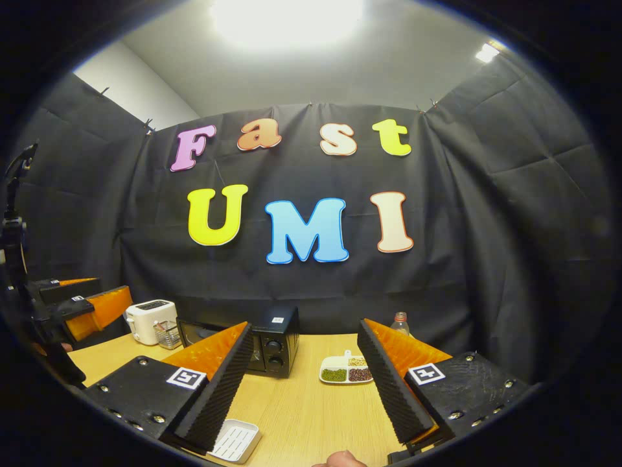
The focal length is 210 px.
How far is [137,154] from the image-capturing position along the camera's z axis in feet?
2.983

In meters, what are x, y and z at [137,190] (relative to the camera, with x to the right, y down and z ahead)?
(-1.019, -0.300, 0.884)

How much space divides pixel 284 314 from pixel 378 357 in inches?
21.02

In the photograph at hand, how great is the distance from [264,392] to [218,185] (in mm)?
953

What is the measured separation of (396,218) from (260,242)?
1.929 feet

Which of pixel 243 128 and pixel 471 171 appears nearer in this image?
pixel 471 171

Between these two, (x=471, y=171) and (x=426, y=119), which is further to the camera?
(x=426, y=119)

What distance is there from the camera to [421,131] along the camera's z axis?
0.945m

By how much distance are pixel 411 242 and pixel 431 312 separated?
0.360 meters

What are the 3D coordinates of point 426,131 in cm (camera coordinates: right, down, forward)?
(68.4, -67.9, 94.9)

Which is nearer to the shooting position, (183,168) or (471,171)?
(471,171)

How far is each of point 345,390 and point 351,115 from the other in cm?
134.5

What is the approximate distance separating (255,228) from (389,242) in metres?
0.565

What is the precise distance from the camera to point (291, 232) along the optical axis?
33.33 inches

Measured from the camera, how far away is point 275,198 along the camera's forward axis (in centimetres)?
88.1

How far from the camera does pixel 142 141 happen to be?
3.021 feet

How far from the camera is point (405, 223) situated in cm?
83.0

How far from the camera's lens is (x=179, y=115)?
1575mm

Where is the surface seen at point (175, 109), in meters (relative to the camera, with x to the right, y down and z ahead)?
(-1.434, -1.540, 1.480)

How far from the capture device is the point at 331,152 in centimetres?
91.9

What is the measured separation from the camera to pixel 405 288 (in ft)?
2.521
